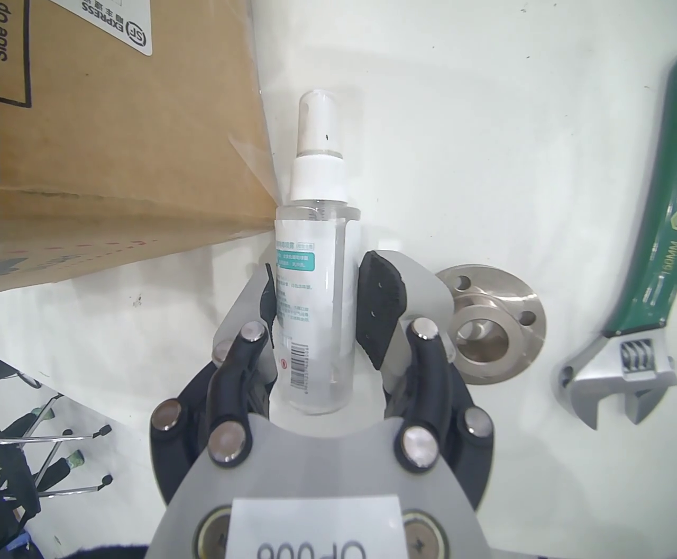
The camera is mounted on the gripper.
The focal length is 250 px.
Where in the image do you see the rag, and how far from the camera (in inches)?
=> I can't find the rag in this picture.
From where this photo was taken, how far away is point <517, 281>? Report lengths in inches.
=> Its depth is about 4.0 inches.
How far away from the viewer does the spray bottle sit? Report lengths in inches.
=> 4.2 inches or so.
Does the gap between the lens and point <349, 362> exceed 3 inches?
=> Yes.
